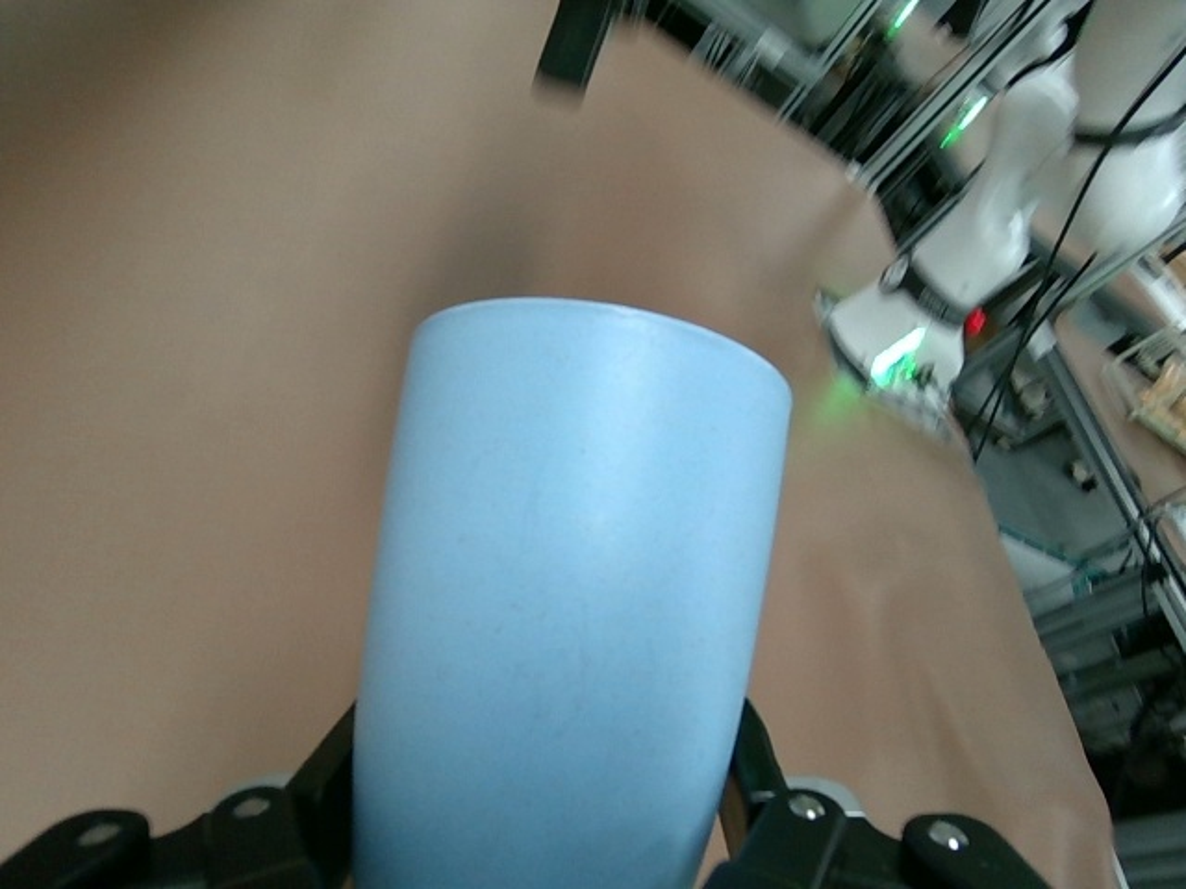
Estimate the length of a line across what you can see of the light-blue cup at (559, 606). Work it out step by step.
True size ≈ 6.3 cm
Edges: (373, 580), (754, 634)
Apparent size = √((754 − 373)² + (634 − 580)²) = 385 px
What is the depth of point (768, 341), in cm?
91.3
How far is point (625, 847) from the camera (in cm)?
10.3
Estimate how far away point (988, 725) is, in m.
0.701
